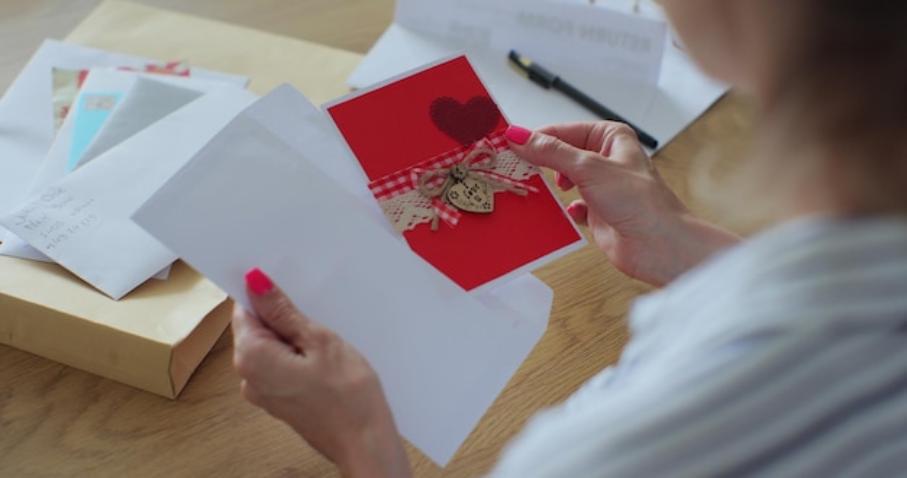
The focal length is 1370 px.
Operator: Tell me if the ribbon bow seen at (465, 186) is beyond 60cm from the camera. Answer yes or no.
Robot: Yes
Operator: Tell me if the white envelope seen at (345, 268) is beyond 140cm from the camera. Answer yes or no.
Robot: No
Operator: Tell me if the lace ribbon seen at (435, 178) is beyond 35cm from the camera. Answer yes or no.
Robot: Yes
